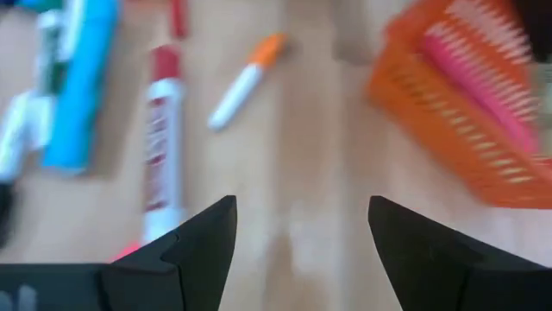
[request] Looking at the image, is the orange bin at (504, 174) situated on the gripper's left or right? Use a full sentence.
[reply] For alignment with the orange bin, the direction of travel is right.
[request] Along the approach axis, how far is the orange bin ahead of the jaws? Use a full sentence.
[reply] The gripper's remaining advance to be level with the orange bin is 0.057 metres.
